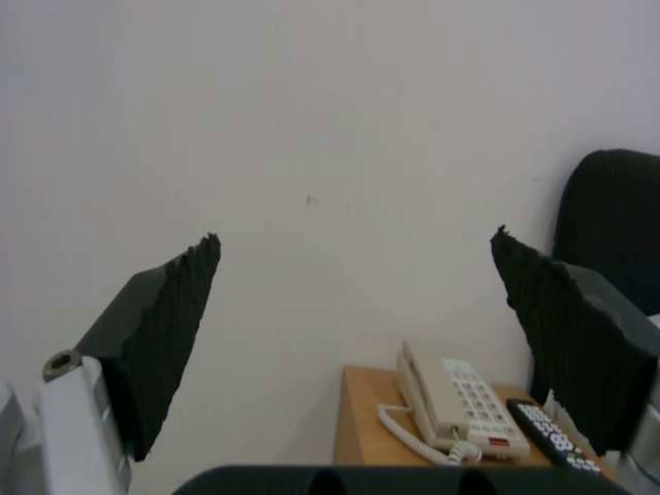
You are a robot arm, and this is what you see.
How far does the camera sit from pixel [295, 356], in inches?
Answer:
Around 28.1in.
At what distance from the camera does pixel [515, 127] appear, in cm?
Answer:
I'd say 70.0cm.
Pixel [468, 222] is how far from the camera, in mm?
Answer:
713mm or so.
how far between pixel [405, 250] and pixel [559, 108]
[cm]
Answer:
Close to 39.6cm.
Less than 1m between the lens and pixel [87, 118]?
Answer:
yes
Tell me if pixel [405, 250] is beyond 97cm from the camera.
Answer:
no
